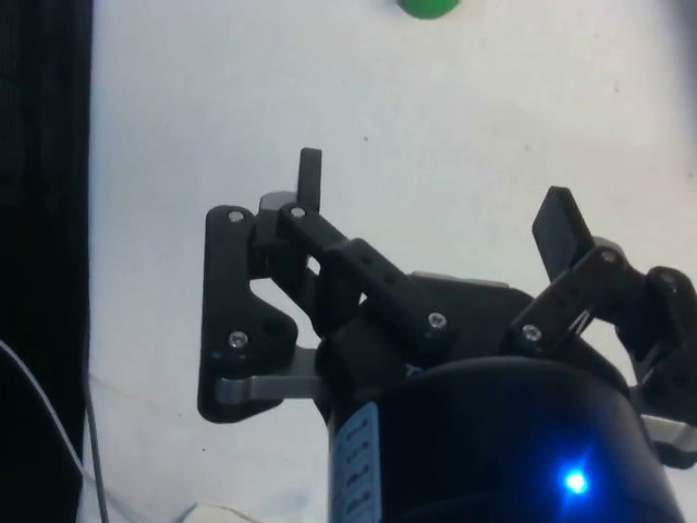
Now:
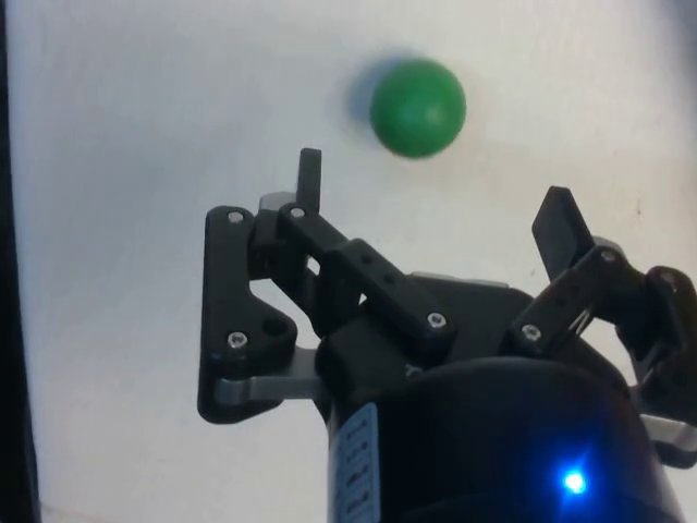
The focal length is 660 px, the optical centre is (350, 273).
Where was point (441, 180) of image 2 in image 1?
[451, 51]
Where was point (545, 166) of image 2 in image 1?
[539, 40]
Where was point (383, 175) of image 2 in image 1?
[402, 45]
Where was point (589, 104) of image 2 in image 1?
out of view
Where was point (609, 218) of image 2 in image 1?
[593, 93]
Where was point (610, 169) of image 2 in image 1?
[594, 45]
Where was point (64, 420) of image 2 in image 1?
[118, 278]
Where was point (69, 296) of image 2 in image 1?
[131, 154]
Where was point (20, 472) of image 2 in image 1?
[74, 329]
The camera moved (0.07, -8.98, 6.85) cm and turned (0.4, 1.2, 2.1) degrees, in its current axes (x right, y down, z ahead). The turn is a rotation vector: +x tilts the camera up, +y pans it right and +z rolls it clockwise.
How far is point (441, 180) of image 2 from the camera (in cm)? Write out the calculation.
In image 1: (451, 51)
Lens distortion: small
With the camera's turn undone = (451, 51) rotated by (-0.4, -1.2, -2.1) degrees = (429, 53)
Shift in y = 53 − 180 = -127 px
Pixels from centre = 53 − 273 = -220 px
Depth = (focal length × move down − pixels from centre × move ahead) ÷ shift = (660 × (-8.98) − (-220) × 6.85) ÷ (-127) = (-5926.8 − (-1507)) ÷ (-127) = -4419.8 ÷ (-127) = 34.8 cm
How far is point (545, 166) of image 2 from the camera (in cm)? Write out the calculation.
In image 1: (539, 40)
Lens distortion: small
With the camera's turn undone = (539, 40) rotated by (-0.4, -1.2, -2.1) degrees = (515, 40)
Shift in y = 40 − 166 = -126 px
Pixels from centre = 40 − 273 = -233 px
Depth = (focal length × move down − pixels from centre × move ahead) ÷ shift = (660 × (-8.98) − (-233) × 6.85) ÷ (-126) = (-5926.8 − (-1596.05)) ÷ (-126) = -4330.75 ÷ (-126) = 34.4 cm
